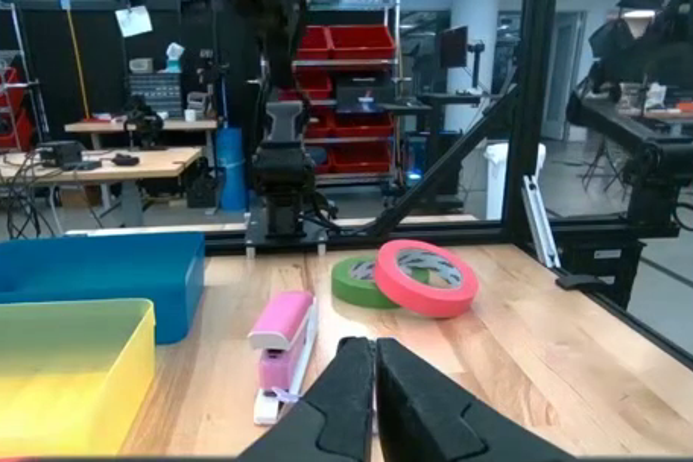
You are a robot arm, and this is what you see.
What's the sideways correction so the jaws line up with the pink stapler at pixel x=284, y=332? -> Left by 1.7 inches
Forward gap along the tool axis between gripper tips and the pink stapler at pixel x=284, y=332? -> 8.3 inches
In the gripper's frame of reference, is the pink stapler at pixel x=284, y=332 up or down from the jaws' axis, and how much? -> Down by 3.8 inches
